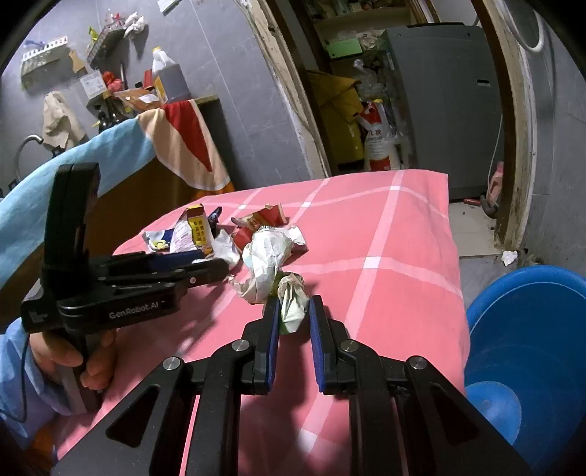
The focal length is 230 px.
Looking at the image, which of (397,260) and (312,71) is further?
(312,71)

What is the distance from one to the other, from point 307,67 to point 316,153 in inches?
50.49

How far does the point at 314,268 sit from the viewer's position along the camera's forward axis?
160mm

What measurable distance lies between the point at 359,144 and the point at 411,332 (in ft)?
5.111

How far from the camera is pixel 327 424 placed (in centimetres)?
7.1

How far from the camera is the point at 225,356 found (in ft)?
0.229

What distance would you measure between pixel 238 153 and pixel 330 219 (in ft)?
2.019

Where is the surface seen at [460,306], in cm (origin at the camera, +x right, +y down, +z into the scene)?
(9.4, 3.4, 9.5)

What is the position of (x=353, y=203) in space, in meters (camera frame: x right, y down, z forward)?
(0.061, -0.040, 0.210)

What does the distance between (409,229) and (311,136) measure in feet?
1.853

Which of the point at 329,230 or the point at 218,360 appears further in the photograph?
the point at 329,230

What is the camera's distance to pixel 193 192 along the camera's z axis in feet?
1.728

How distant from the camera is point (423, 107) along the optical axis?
673mm

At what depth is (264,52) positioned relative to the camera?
0.459m

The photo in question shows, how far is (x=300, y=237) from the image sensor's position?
202mm

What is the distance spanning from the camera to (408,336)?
0.088m

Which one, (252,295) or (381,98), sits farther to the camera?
(381,98)
